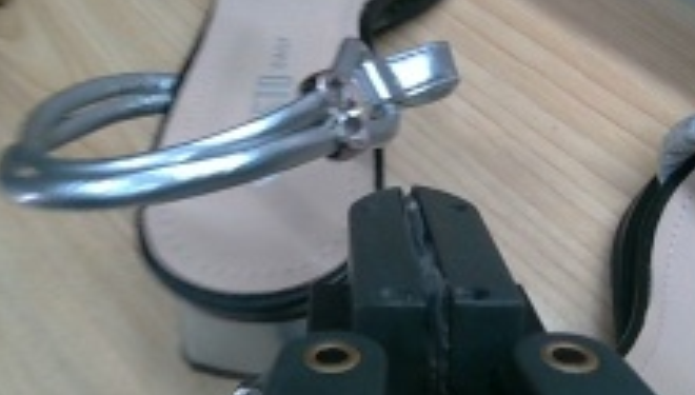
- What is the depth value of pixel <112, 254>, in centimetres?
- 19.6 centimetres
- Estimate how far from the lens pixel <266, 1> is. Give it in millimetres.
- 215 millimetres
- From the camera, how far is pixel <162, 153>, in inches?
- 4.2 inches
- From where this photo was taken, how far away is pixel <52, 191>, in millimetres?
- 105 millimetres
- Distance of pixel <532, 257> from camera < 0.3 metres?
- yes
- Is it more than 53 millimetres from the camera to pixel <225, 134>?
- yes
